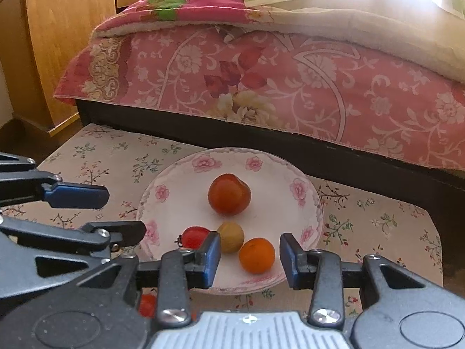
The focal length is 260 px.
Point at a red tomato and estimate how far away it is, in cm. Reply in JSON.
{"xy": [193, 237], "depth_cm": 22.6}
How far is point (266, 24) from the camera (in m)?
0.256
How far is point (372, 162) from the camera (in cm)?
28.4
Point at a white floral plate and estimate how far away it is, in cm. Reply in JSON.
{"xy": [284, 199], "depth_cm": 28.5}
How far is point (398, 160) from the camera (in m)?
0.268
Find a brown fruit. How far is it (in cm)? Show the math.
Pixel: (228, 193)
Edge pixels: (212, 183), (245, 208)
Apparent span = √((245 − 212)² + (208 − 183)²) = 41 px
Real span ≈ 4.2 cm
Depth = focal length × real span ÷ apparent span = 260 × 4.2 ÷ 41 = 26.6 cm
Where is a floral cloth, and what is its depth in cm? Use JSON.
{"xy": [364, 223], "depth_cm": 27.3}
